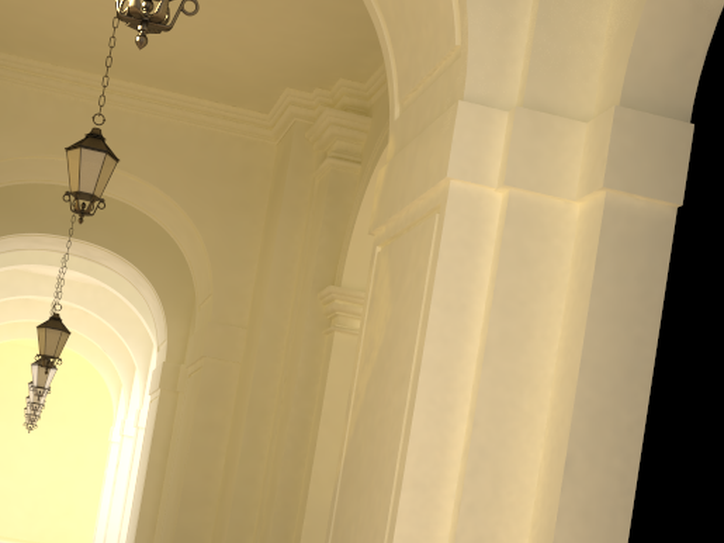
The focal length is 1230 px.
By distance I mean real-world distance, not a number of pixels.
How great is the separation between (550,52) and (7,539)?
33655mm

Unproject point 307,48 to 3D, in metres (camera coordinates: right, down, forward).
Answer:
(-0.59, -2.28, 13.29)

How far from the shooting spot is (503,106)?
698cm

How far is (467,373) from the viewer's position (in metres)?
6.66

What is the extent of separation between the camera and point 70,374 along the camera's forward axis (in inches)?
1588

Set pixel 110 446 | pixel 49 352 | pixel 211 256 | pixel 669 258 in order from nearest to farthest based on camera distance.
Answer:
pixel 669 258 → pixel 211 256 → pixel 49 352 → pixel 110 446

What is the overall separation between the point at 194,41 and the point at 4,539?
2700 centimetres

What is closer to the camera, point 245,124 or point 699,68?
point 699,68

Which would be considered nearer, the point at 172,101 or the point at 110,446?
the point at 172,101

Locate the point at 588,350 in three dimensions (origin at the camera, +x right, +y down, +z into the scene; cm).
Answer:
(115, 41, 643)

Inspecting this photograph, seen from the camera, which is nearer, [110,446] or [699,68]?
[699,68]

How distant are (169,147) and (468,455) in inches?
374

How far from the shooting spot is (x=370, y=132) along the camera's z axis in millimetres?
13758

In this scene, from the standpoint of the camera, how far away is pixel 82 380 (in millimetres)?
40414

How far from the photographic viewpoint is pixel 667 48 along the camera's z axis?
6.78 metres

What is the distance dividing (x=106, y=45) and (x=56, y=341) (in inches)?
190

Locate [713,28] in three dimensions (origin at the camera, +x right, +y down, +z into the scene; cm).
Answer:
(179, -122, 681)

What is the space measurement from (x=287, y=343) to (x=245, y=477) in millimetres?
1588

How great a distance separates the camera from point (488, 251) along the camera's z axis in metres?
6.81

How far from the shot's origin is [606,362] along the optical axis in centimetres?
645

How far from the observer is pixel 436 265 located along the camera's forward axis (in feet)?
22.1

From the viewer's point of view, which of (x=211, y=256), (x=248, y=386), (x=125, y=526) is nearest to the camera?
(x=248, y=386)

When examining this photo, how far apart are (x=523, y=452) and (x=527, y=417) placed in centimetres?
19
